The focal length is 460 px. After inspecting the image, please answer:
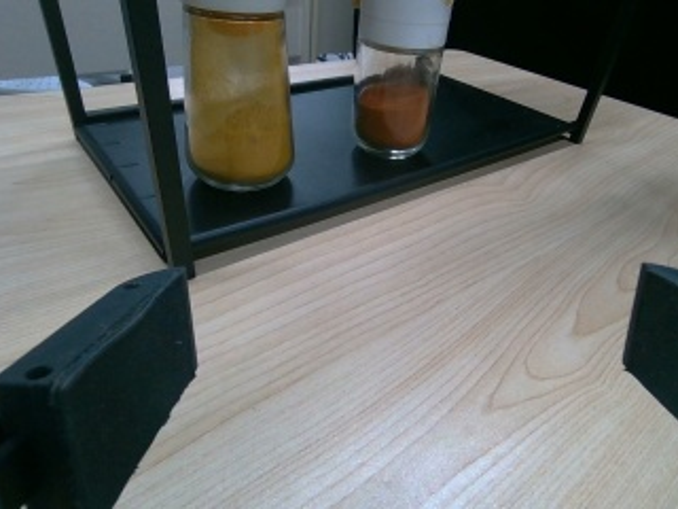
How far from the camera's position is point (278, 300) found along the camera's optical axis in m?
0.253

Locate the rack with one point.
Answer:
(159, 136)

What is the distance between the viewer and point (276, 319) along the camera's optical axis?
9.50 inches

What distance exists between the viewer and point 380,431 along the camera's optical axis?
19.0cm

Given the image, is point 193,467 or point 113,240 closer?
point 193,467

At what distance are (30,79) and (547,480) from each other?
173.4 centimetres

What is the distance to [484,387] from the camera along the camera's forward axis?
21.2 centimetres

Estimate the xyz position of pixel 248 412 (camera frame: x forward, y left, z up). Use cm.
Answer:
(19.5, 3.8, -6.6)

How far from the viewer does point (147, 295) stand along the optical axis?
8.3cm

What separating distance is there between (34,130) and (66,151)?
59 millimetres

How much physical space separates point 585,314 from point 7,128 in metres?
0.473

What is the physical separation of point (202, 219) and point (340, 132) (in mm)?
173

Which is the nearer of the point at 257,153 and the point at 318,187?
the point at 257,153

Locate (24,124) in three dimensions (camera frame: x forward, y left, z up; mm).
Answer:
(416, 277, 115)

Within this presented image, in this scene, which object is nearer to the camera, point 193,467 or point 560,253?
point 193,467

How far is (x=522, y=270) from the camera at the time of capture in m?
0.287

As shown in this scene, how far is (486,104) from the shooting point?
50.5 cm

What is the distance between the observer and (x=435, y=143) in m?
0.408
